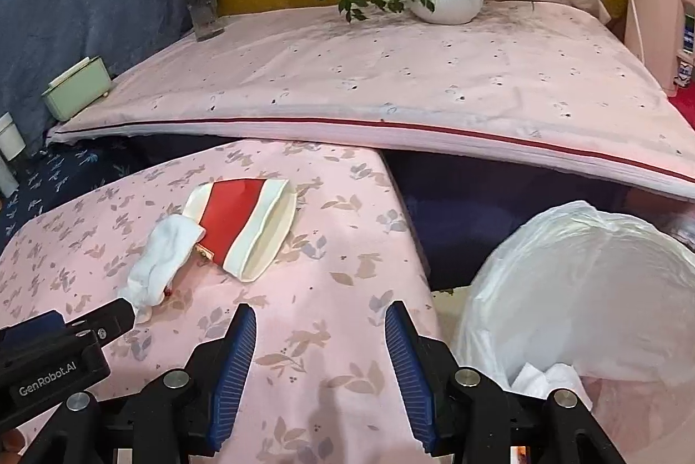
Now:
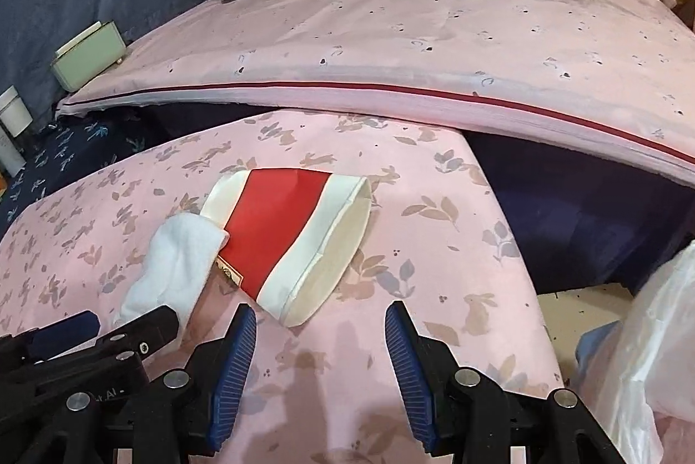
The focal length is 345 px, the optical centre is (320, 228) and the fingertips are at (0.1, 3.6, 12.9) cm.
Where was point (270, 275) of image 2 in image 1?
[230, 250]
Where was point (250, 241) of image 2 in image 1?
[216, 230]
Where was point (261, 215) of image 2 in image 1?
[222, 212]
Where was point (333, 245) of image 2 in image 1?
[269, 226]
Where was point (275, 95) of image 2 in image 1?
[238, 129]
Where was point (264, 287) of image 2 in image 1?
[226, 258]
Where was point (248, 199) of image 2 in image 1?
[214, 202]
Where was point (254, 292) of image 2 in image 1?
[220, 262]
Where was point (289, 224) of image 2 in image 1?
[240, 216]
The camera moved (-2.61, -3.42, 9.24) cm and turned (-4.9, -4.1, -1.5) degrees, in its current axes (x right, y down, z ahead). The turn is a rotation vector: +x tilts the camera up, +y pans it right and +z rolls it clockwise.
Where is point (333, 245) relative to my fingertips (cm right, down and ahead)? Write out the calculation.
In image 1: (269, 226)
Lens distortion: small
With the camera's turn undone = (269, 226) rotated by (4.9, 4.1, 1.5) degrees = (294, 196)
Disparity in y = 196 − 245 = -49 px
Pixels from centre = 196 − 228 = -32 px
Depth = (focal length × move down − pixels from centre × move ahead) / disparity = (345 × (-3.42) − (-32) × 9.24) / (-49) = (-1179.9 − (-295.68)) / (-49) = -884.22 / (-49) = 18.0 cm
Right of the camera = (x − centre x) × depth / focal length = (333 − 320) × 18.0 / 345 = 0.7 cm
Down from the camera = (y − centre y) × depth / focal length = (245 − 228) × 18.0 / 345 = 0.9 cm
From the fingertips = (right, down, depth) − fingertips = (0.7, 0.9, 18.0) − (0.1, 3.6, 12.9) = (0.6, -2.7, 5.1) cm
Between the fingers? no
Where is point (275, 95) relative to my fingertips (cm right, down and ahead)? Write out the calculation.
In image 1: (238, 129)
Lens distortion: too large to triangulate
Estimated depth ≈ 31.9 cm
Right of the camera ≈ -4.4 cm
Down from the camera ≈ -13.0 cm
From the fingertips = (right, down, depth) − fingertips = (-4.4, -13.0, 31.9) − (0.1, 3.6, 12.9) = (-4.5, -16.6, 19.0) cm
Between the fingers? no
